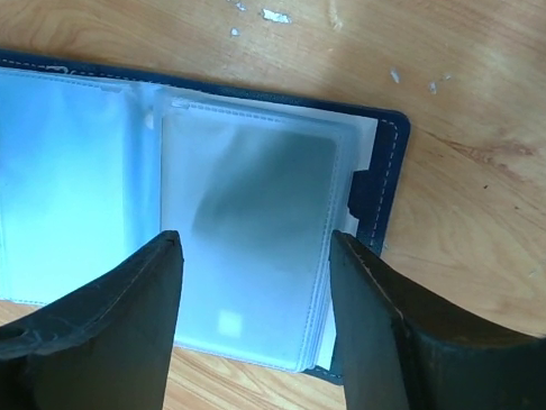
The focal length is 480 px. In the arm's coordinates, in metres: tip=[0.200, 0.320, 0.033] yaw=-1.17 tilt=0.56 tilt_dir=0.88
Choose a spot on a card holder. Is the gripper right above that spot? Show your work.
Card holder: pixel (135, 153)
Where the gripper would land: (247, 229)
Gap right in the image ≈ -0.038 m
Gap up in the image ≈ 0.023 m
Image right, in the arm's axes = (cos(yaw), sin(yaw)) = (cos(-1.17), sin(-1.17)) = (0.390, -0.921)
Image up, in the arm's axes = (-sin(yaw), cos(yaw)) = (0.921, 0.390)
Move = gap right × image right + gap up × image up = -0.038 × (0.390, -0.921) + 0.023 × (0.921, 0.390) = (0.006, 0.044) m
Target = tip + move = (0.200, 0.320) + (0.006, 0.044) = (0.206, 0.364) m
Length of the move = √(0.006² + 0.044²) = 0.044 m
Lined up (within 0.02 m)? 0.044 ≥ 0.02, so no
